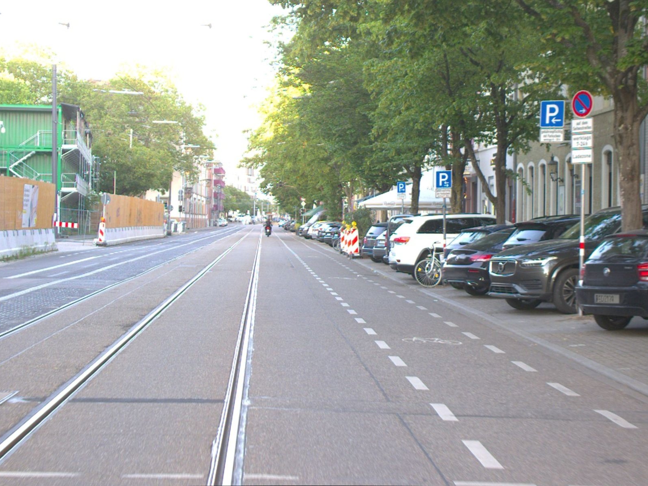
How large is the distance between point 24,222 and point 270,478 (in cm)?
4572

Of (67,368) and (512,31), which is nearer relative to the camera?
(67,368)

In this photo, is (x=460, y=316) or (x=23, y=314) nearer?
(x=23, y=314)

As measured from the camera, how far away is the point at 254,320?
67.2 feet

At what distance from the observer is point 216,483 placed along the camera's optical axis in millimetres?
8099

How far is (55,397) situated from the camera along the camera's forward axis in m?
11.7

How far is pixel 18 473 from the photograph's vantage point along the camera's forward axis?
8.24 meters

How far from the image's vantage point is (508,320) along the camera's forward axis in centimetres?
2200

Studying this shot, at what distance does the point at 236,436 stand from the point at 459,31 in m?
16.8

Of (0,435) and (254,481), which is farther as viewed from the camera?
(0,435)

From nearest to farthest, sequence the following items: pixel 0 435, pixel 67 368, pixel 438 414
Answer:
pixel 0 435
pixel 438 414
pixel 67 368

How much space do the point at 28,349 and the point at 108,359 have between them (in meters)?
1.32

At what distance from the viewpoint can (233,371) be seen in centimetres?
1380

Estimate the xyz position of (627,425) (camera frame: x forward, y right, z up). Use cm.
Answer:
(1118, 243, -145)

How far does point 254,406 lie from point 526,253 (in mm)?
12219

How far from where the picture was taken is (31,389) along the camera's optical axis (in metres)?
12.1

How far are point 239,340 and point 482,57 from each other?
52.9ft

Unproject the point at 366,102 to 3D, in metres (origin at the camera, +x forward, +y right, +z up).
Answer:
(52.93, 1.63, 5.31)

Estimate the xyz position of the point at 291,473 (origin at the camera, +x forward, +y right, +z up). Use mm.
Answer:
(8417, -196, -1390)

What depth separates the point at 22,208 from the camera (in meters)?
52.1

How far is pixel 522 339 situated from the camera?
19118mm

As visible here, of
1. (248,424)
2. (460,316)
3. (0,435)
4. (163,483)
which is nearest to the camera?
(163,483)

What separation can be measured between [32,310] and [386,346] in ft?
23.7
